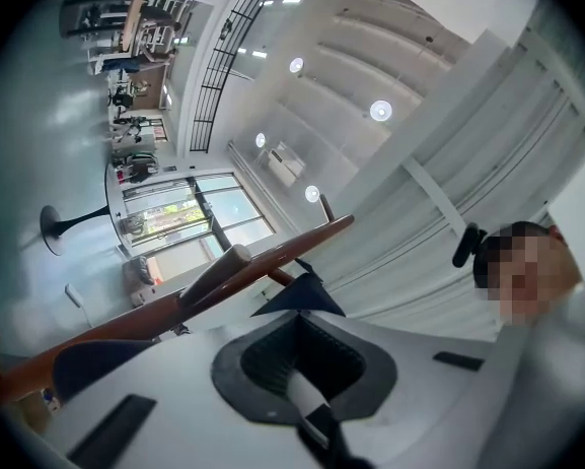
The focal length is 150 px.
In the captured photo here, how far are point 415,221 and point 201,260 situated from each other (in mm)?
4647

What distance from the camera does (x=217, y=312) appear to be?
3183 millimetres

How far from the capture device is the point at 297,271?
2460 millimetres

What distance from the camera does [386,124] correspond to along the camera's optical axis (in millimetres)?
3493

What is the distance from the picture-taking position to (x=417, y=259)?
1.324 metres

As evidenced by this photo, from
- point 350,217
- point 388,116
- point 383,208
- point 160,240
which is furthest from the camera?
point 160,240

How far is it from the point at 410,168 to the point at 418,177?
0.101 metres

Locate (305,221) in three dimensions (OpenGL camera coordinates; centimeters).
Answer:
(48.3, 46.6, -555.8)

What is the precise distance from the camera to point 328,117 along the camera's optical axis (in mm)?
4454

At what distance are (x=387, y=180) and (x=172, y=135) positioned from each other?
7444 millimetres

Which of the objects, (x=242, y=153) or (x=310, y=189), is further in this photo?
(x=242, y=153)

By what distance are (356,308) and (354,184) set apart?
1782mm

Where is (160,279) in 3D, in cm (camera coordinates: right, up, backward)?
(-326.6, -110.9, -305.1)

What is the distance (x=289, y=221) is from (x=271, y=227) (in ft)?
2.583

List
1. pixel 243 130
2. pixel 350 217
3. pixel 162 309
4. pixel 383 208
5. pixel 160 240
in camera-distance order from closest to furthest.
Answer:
pixel 162 309 → pixel 350 217 → pixel 383 208 → pixel 160 240 → pixel 243 130

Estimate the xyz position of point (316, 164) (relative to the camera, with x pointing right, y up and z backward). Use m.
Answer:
(0.885, 2.566, -5.294)

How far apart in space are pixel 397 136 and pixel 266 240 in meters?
4.329

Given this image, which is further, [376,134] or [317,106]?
[317,106]

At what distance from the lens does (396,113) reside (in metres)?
3.247

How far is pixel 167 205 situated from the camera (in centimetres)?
399.4

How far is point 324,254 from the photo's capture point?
214.7 cm

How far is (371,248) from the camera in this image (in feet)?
5.431

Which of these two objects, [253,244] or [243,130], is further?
[243,130]
